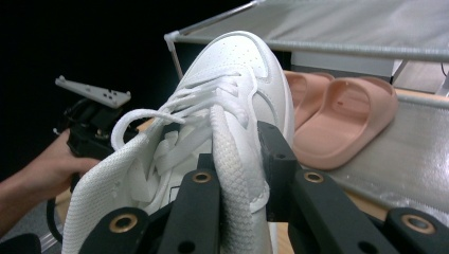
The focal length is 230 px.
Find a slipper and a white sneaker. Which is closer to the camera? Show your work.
Slipper: pixel (357, 110), depth ≈ 40.1 cm
White sneaker: pixel (231, 93), depth ≈ 12.7 cm
Compare the depths: 12.7 < 40.1
Answer: white sneaker
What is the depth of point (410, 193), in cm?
28.0
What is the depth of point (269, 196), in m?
0.079
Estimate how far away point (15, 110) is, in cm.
80.9
